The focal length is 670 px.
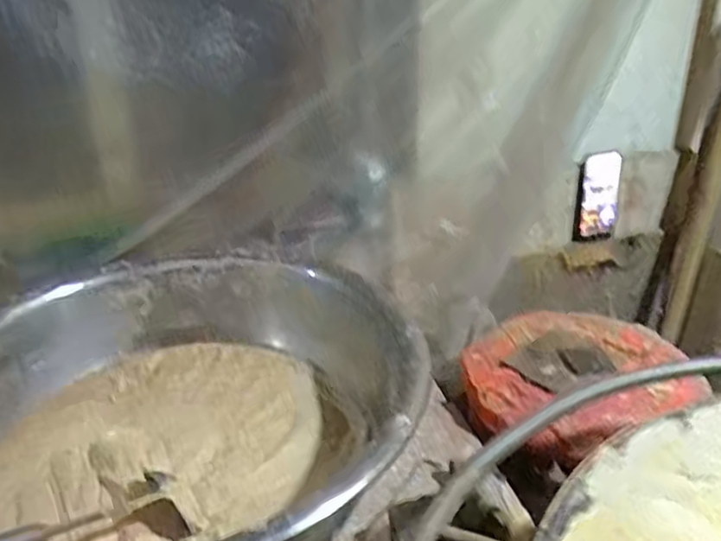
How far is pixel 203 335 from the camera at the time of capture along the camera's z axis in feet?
3.438

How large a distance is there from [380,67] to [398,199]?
0.219m

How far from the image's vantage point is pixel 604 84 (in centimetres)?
103.6

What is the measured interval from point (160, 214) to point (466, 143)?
0.510 metres

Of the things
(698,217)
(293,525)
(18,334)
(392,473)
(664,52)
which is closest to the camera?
(293,525)

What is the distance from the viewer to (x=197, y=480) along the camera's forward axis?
2.721 feet

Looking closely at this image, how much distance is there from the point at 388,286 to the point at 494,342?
220 mm

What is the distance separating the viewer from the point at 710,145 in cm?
117.1

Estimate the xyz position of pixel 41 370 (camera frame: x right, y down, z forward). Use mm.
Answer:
(-471, 147, 985)

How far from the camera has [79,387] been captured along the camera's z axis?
98.4 centimetres

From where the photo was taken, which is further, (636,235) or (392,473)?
(636,235)

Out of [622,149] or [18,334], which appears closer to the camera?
[18,334]

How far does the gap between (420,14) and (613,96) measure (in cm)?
33.2

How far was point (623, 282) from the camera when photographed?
1.305 meters

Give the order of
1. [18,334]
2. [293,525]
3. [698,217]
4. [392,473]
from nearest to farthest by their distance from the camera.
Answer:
[293,525] < [392,473] < [18,334] < [698,217]

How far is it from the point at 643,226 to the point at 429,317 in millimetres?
472

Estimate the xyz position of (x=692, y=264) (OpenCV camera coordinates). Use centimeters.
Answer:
(61.4, -1.0, 123.5)

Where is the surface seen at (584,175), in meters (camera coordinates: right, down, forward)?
(0.389, -0.166, 1.161)

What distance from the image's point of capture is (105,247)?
1.082m

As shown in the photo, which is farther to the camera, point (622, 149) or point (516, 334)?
point (622, 149)

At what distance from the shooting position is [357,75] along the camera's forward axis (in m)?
1.095

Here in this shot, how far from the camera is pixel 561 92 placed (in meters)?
1.062

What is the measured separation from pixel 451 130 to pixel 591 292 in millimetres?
443
